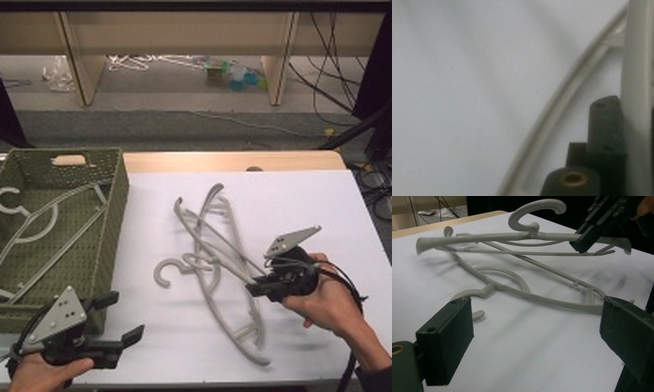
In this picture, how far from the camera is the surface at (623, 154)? 0.072 m or so.
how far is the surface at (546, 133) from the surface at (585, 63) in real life About 0.049 m.
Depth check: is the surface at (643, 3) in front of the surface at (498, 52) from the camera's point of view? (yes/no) yes
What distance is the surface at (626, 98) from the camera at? It's about 0.093 m away.
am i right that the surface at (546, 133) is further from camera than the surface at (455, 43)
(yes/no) no
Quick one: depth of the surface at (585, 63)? Its depth is about 0.207 m.
